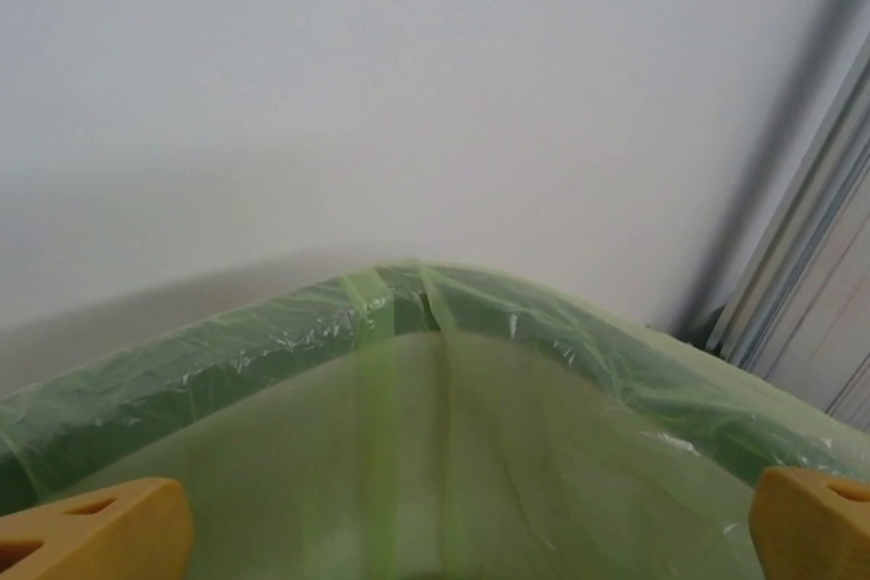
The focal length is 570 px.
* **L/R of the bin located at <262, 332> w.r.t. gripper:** left
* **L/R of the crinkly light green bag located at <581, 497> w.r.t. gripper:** right
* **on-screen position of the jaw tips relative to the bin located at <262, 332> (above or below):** below
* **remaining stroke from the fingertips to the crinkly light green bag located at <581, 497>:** 8.3 cm
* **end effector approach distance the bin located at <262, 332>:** 7.2 cm
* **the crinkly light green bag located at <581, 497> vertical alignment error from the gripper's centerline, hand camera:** 8.6 cm down
